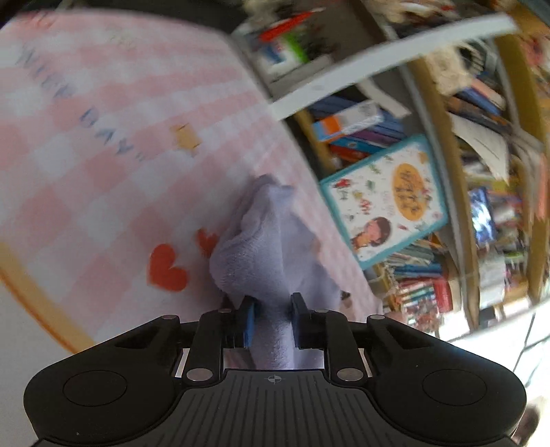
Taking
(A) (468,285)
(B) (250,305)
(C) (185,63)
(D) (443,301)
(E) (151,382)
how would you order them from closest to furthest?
(E) (151,382) < (B) (250,305) < (C) (185,63) < (A) (468,285) < (D) (443,301)

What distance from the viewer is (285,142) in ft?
1.50

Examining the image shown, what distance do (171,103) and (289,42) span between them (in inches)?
15.54

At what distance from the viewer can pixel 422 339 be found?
0.07m

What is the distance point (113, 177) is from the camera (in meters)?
0.14

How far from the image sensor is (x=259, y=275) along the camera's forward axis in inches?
5.32

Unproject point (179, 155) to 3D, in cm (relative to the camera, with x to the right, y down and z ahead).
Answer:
(-8.2, -7.0, 20.1)

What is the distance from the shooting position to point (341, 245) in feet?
1.77

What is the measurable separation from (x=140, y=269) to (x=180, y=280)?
0.03m

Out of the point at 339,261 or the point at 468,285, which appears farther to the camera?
the point at 468,285

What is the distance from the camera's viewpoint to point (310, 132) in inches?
20.16

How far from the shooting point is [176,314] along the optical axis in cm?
15.4

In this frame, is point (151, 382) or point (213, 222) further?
point (213, 222)

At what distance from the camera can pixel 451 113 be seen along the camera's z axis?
1.423ft

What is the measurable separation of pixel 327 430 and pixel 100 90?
0.23 meters

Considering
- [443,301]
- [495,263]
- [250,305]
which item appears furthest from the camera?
[443,301]

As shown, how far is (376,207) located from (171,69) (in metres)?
0.49

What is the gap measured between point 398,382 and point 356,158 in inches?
23.18

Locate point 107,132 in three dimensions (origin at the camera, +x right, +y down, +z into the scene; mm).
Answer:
(-118, -73, 141)

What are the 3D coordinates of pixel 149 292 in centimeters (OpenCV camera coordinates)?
(-7.7, 3.3, 14.1)

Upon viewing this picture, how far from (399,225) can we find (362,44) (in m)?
0.53

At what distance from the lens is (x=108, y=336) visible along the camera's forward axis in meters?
0.11

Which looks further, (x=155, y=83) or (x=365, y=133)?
(x=365, y=133)
